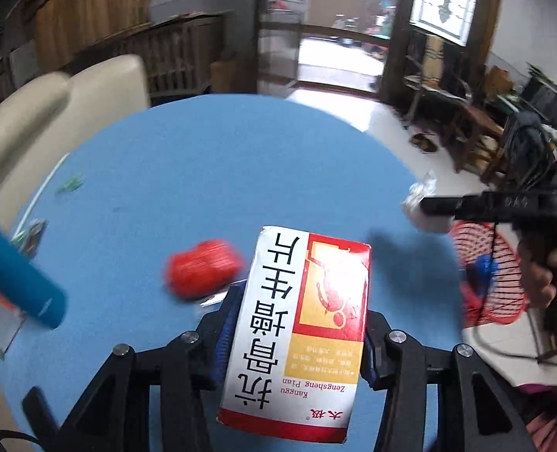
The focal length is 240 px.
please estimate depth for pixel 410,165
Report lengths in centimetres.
It's roughly 144.4 centimetres from the lens.
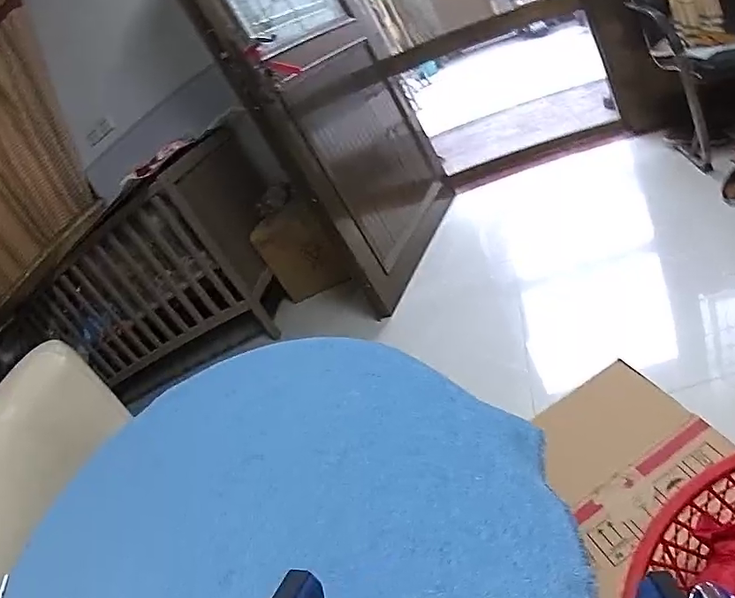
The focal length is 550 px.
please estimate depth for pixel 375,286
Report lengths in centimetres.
It's roughly 186.2 centimetres from the lens.
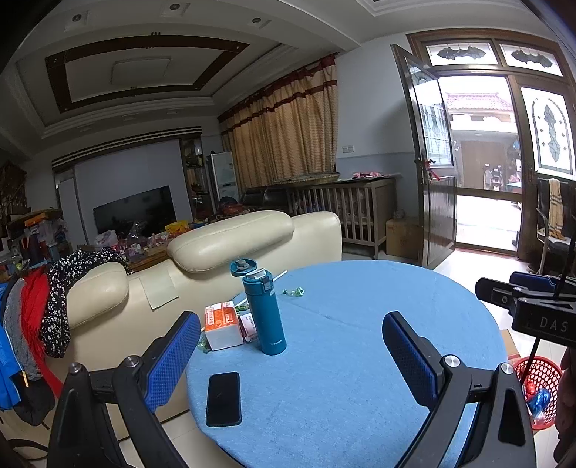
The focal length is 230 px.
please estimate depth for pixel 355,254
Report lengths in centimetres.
It's roughly 252.2 centimetres from the lens.
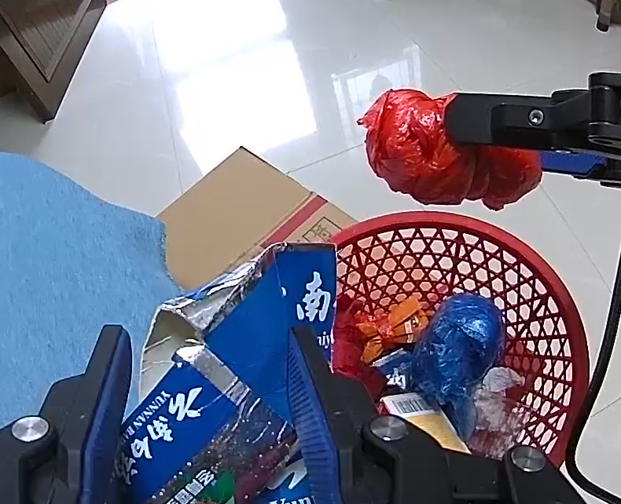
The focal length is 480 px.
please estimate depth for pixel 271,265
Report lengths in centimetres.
It's roughly 12.2 centimetres from the lens.
